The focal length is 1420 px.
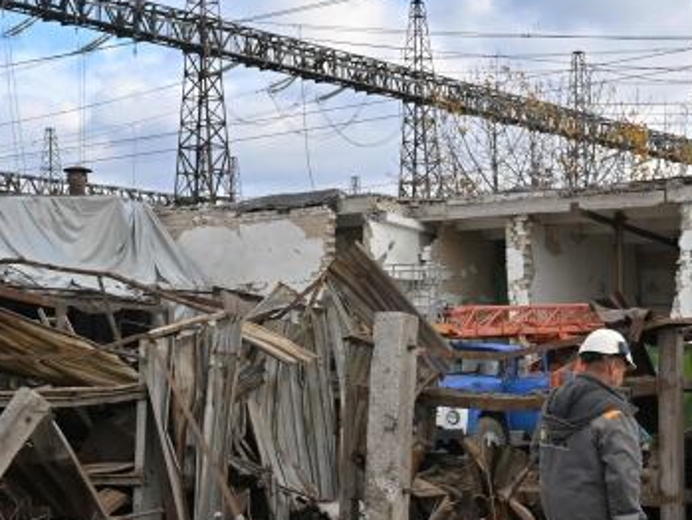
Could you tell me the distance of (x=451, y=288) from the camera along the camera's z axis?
27.6 m

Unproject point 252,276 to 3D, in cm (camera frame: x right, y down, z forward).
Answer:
(-177, 32, 2678)

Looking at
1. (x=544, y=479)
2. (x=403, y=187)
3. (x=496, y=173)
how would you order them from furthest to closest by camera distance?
(x=403, y=187) > (x=496, y=173) > (x=544, y=479)

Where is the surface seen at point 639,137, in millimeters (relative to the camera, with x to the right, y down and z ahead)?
(7347, -3049, 36276)

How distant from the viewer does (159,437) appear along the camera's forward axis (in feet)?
36.9

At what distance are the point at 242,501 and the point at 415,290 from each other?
15.8 meters

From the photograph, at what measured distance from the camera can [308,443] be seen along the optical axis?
11262mm

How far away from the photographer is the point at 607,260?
28553mm

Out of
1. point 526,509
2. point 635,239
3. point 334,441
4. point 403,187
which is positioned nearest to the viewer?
point 526,509

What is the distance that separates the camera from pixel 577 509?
20.8 feet

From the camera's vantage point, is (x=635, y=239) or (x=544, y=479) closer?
(x=544, y=479)

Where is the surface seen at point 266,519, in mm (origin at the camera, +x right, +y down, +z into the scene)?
(-634, 2074, 11263)

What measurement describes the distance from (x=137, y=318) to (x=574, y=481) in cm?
1367

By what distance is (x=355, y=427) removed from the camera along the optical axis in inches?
388

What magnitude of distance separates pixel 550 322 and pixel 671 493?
1178cm

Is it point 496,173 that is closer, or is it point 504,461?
point 504,461

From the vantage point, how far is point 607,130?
1485 inches

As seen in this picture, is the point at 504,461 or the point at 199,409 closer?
the point at 504,461

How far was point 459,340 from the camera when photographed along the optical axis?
17.6 m

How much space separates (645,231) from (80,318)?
39.7 feet

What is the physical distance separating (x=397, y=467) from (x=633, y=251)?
21.8 m

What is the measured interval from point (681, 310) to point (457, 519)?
1503 cm

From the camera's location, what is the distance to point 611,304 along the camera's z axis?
1101 cm
